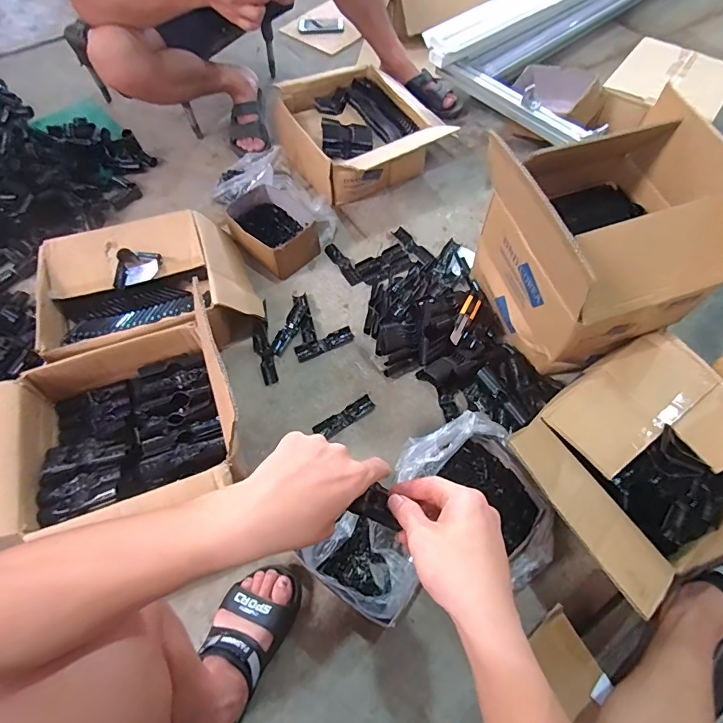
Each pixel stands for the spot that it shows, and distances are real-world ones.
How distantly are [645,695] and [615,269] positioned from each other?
559 mm

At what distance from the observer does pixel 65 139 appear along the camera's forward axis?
1180mm

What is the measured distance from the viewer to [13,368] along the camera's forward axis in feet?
2.775

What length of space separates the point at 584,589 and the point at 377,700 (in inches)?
14.38

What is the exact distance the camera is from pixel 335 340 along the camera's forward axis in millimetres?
961

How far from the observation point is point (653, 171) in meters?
0.779

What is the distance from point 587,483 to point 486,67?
1.194m

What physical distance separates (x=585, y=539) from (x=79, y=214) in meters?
1.252

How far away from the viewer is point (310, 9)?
1619mm

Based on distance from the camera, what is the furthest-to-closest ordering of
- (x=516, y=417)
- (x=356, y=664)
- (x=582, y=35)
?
(x=582, y=35) > (x=516, y=417) > (x=356, y=664)

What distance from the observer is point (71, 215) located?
42.89 inches

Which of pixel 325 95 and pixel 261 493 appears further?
pixel 325 95

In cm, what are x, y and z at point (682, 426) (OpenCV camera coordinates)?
(53.1, 10.8, 74.1)

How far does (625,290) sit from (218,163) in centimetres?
110.0

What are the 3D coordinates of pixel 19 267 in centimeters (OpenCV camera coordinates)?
(-79.8, -22.0, 104.5)

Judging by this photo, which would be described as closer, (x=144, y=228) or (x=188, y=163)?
(x=144, y=228)

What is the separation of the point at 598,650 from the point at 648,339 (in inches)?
20.64

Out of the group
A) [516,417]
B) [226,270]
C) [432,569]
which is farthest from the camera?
[226,270]

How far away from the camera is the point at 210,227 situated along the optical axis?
39.06 inches

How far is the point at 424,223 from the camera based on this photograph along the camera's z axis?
1132mm

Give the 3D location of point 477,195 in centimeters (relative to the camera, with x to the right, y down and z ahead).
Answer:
(29.8, -42.8, 115.3)

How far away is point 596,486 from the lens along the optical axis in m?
0.665

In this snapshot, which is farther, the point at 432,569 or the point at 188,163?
the point at 188,163
